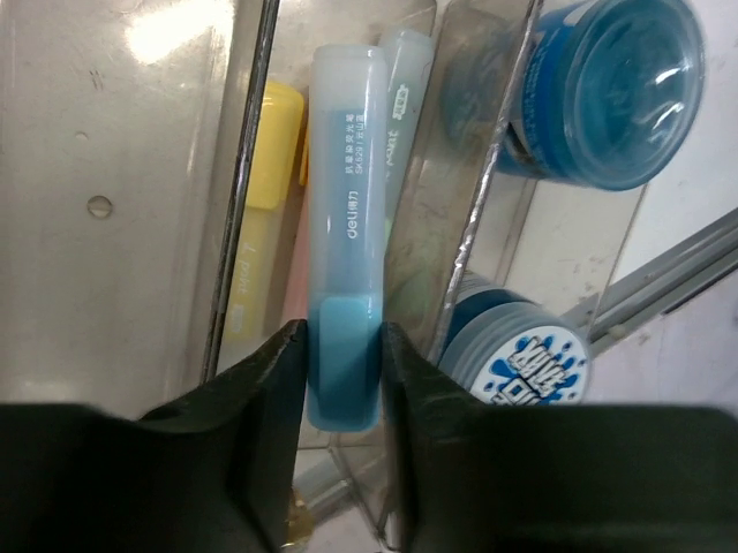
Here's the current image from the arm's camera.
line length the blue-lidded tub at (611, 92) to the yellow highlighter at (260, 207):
13 centimeters.
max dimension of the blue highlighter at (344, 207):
11 centimeters.
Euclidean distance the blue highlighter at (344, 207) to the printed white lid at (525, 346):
9 centimeters.
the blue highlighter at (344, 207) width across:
2 centimeters.
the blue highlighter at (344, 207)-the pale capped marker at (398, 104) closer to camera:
The blue highlighter.
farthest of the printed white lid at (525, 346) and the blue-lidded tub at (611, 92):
The printed white lid.
